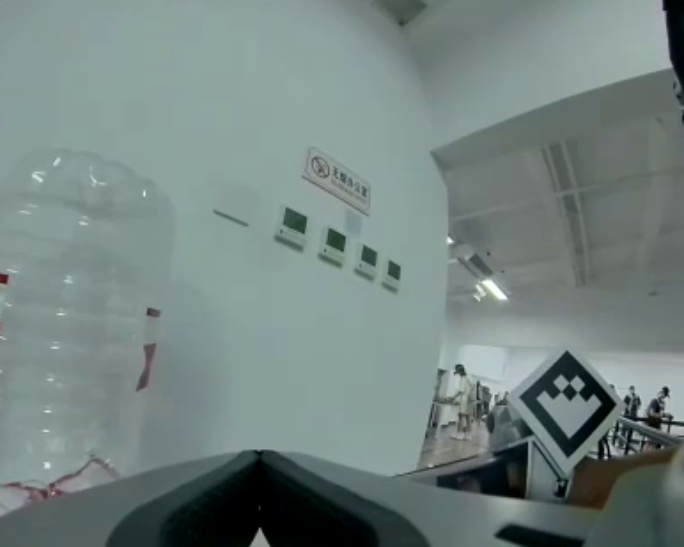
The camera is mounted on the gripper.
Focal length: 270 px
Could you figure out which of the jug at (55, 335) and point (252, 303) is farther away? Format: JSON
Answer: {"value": "point (252, 303)"}
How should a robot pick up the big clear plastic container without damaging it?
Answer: Grip it gently and evenly, since thin plastic can dent if squeezed too hard.
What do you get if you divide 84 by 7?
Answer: Dividing 84 by 7 gives 12.
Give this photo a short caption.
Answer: Gripper view of a busy indoor workspace
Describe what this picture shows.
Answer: A wrist or gripper camera looks past dark gripper fingers at a white wall with a sign and a row of small control panels, with a large clear plastic container on the left and people in a big room on the right.
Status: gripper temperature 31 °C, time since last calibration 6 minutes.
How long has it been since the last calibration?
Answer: 6 minutes
